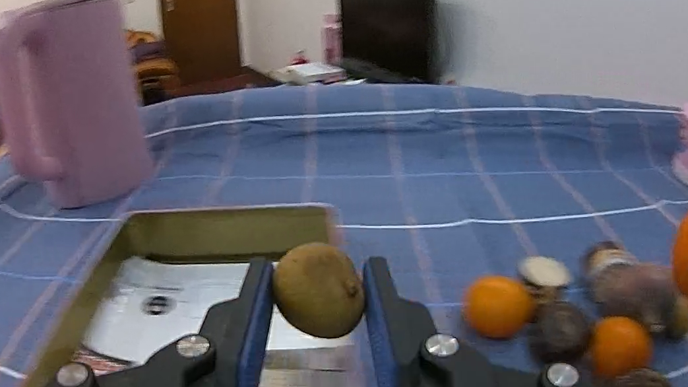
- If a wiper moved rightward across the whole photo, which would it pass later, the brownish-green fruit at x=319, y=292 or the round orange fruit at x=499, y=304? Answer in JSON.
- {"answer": "the round orange fruit"}
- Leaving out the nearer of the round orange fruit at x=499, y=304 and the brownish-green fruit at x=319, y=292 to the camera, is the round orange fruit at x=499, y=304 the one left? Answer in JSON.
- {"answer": "yes"}
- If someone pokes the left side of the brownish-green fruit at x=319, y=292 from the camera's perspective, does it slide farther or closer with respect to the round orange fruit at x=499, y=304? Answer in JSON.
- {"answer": "closer"}
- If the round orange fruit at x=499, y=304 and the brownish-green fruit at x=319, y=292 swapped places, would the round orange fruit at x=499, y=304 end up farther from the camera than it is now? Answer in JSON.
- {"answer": "no"}
